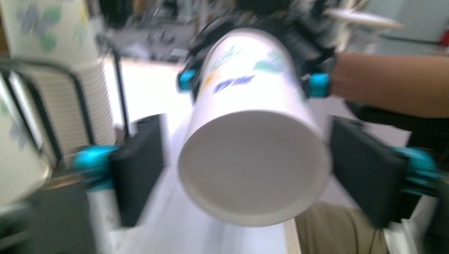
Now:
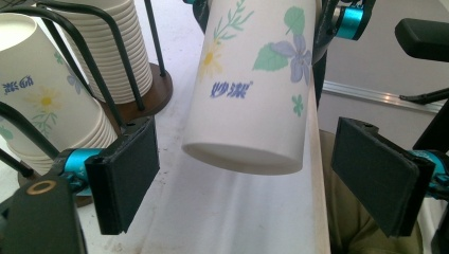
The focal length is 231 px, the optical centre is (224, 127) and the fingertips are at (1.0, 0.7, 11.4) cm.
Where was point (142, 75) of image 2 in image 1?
[104, 138]
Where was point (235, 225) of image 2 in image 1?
out of view
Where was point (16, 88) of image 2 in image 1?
out of view
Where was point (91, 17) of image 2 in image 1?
[57, 77]
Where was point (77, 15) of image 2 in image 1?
[44, 75]
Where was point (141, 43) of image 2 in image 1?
[107, 107]
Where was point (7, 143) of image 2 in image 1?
out of view
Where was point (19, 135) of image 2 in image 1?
out of view
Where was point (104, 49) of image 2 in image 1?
[65, 108]
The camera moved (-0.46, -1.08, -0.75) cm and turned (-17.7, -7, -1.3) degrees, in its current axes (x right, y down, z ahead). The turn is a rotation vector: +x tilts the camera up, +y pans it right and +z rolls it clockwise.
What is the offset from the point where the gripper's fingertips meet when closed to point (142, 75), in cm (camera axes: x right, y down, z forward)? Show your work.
In image 1: (104, 138)
Lens distortion: small
Corrected for the turn = (104, 138) rotated by (17.7, 7, 1.3) degrees = (135, 64)
Parallax in y = 64 - 75 = -11 px
Pixels from centre = 64 - 127 = -63 px
Depth = (focal length * move down - pixels from centre * move ahead) / parallax = (231 * (-1.08) - (-63) * (-0.75)) / (-11) = (-249.48 - 47.25) / (-11) = -296.73 / (-11) = 27.0 cm
Right of the camera = (x - centre x) * depth / focal length = (142 - 224) * 27.0 / 231 = -9.6 cm
Down from the camera = (y - centre y) * depth / focal length = (75 - 127) * 27.0 / 231 = -6.1 cm
From the fingertips = (right, down, depth) - fingertips = (-9.6, -6.1, 27.0) - (1.0, 0.7, 11.4) = (-10.6, -6.8, 15.6) cm
Would closing now pinch that exact spot? no
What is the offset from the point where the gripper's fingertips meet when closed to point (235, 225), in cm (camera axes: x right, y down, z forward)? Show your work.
In image 1: out of view, so can't triangulate
Depth by eye ≈ 19.9 cm
Right of the camera ≈ 1.0 cm
Down from the camera ≈ 8.6 cm
From the fingertips = (right, down, depth) - fingertips = (1.0, 8.6, 19.9) - (1.0, 0.7, 11.4) = (0.0, 7.9, 8.5) cm
Would closing now pinch that exact spot? no
